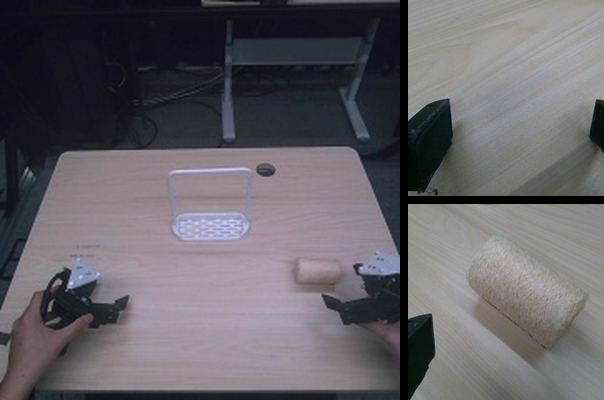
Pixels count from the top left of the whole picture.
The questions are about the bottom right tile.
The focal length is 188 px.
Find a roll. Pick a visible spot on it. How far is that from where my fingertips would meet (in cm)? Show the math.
Where the fingertips would meet: at (516, 318), depth ≈ 11.2 cm
Roll: at (525, 305), depth ≈ 12.1 cm
Ahead = object depth - fingertip depth = 12.1 - 11.2 = 0.9 cm
Right of the fingertips ≈ 0.7 cm
Down from the fingertips ≈ -0.8 cm
Straight-line distance = sqrt(ahead^2 + right^2 + down^2) = sqrt(0.9^2 + 0.7^2 + (-0.8)^2) = 1.4 cm
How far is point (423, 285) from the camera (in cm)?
17.6
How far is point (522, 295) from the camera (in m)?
0.12
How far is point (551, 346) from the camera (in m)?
0.13
